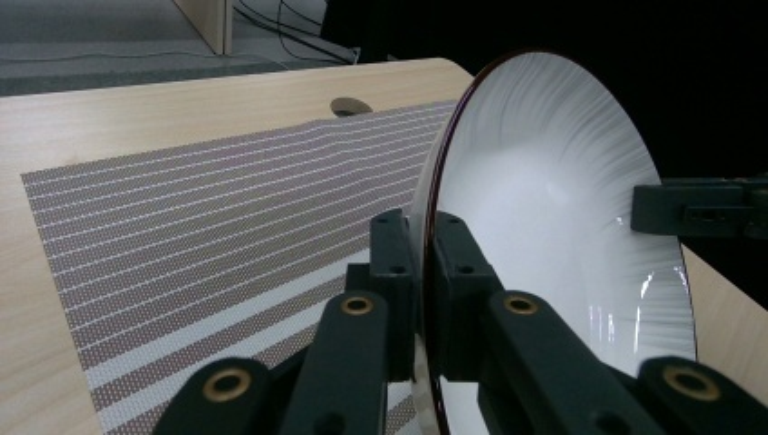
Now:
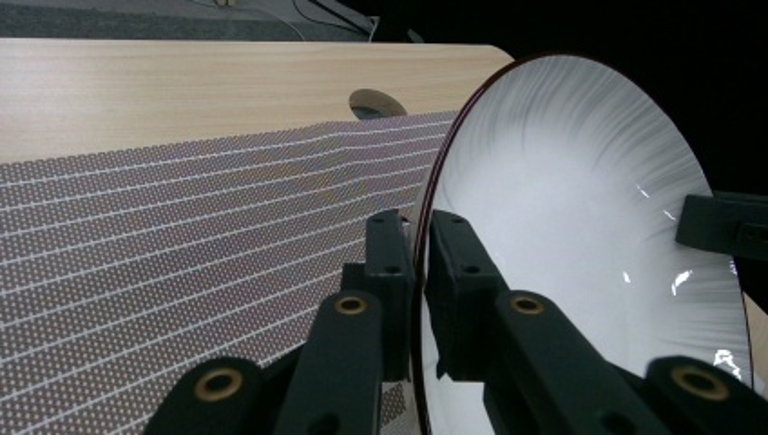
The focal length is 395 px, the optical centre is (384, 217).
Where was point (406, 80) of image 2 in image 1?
[372, 89]
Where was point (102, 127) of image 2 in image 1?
[176, 132]
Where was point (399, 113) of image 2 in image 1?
[367, 111]
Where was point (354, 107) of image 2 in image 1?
[334, 111]
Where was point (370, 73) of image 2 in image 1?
[344, 86]
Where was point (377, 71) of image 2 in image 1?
[350, 85]
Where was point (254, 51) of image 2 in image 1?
[261, 80]
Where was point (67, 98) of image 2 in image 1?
[153, 118]
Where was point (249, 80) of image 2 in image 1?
[260, 98]
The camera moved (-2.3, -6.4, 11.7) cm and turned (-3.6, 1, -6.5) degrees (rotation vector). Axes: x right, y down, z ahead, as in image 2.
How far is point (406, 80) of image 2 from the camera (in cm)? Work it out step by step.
Match in image 1: (372, 89)
Lens distortion: small
Without the rotation = (372, 89) rotated by (3.6, -1, 6.5) degrees = (381, 60)
Shift in x = 381 − 406 = -25 px
Pixels from centre = 381 − 384 = -3 px
Depth = (focal length × move right − pixels from centre × move ahead) ÷ shift = (395 × (-2.3) − (-3) × 11.7) ÷ (-25) = (-908.5 − (-35.1)) ÷ (-25) = -873.4 ÷ (-25) = 34.9 cm
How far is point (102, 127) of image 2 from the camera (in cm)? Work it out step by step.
Match in image 1: (176, 132)
Lens distortion: small
Without the rotation = (176, 132) rotated by (3.6, -1, 6.5) degrees = (176, 81)
Shift in x = 176 − 102 = 74 px
Pixels from centre = 176 − 384 = -208 px
Depth = (focal length × move right − pixels from centre × move ahead) ÷ shift = (395 × (-2.3) − (-208) × 11.7) ÷ 74 = (-908.5 − (-2433.6)) ÷ 74 = 1525.1 ÷ 74 = 20.6 cm
